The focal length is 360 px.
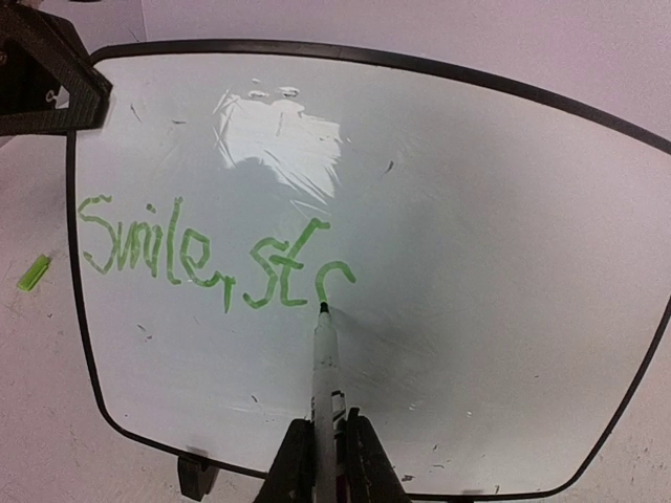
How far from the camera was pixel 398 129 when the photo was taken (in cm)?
11.4

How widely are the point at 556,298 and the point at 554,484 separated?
0.136 metres

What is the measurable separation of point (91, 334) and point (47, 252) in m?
0.224

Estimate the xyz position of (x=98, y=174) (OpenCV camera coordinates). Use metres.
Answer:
(-0.097, -0.034, 0.129)

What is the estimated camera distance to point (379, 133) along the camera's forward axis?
115mm

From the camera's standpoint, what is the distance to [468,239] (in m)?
0.123

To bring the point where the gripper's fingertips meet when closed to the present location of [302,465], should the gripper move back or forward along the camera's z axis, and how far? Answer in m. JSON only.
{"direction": "back", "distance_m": 0.022}

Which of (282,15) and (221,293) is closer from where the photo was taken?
(221,293)

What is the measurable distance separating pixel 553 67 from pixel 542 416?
0.505m

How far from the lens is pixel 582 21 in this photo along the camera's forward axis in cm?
34.5

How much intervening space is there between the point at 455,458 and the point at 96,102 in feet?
0.755

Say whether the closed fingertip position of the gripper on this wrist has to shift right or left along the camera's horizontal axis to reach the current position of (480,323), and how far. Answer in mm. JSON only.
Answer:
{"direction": "right", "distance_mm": 58}

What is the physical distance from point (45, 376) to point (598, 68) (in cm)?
74.2

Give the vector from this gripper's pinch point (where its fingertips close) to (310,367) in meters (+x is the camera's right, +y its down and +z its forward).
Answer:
(-0.009, -0.005, 0.051)

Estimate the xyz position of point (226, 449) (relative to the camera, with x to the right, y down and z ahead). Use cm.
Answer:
(-5.3, 10.2, 16.7)

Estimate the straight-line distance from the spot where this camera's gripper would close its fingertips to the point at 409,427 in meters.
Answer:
0.073

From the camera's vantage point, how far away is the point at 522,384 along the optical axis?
13.9 cm

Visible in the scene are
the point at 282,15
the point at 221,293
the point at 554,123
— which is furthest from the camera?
the point at 282,15

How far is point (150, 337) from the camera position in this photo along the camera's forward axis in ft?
0.493

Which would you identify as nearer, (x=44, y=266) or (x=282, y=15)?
(x=44, y=266)

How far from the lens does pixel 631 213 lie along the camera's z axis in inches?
4.43

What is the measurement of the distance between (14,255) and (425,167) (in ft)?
1.350

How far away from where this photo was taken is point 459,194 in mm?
119

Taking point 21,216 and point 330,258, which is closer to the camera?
point 330,258

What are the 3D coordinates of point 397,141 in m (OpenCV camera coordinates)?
(0.024, -0.038, 0.116)

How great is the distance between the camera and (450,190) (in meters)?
0.119

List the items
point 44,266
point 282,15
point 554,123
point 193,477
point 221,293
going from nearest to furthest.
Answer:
point 554,123 < point 221,293 < point 193,477 < point 44,266 < point 282,15
